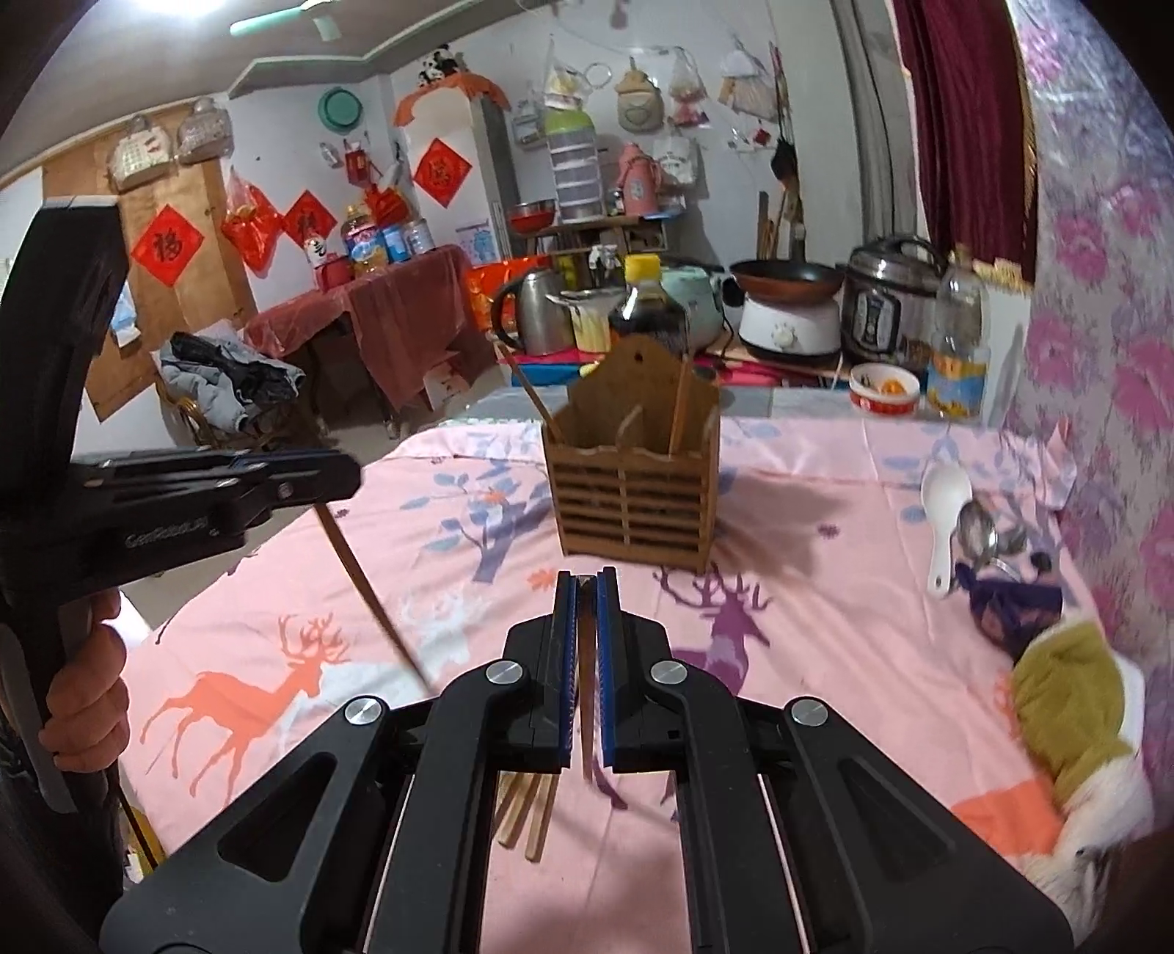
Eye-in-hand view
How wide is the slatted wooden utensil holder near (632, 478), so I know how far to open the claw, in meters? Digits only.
0.149

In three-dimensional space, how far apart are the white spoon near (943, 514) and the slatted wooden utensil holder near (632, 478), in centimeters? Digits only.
34.6

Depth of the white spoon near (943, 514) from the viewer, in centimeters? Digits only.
37.3

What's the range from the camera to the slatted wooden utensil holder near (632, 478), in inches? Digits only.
14.8

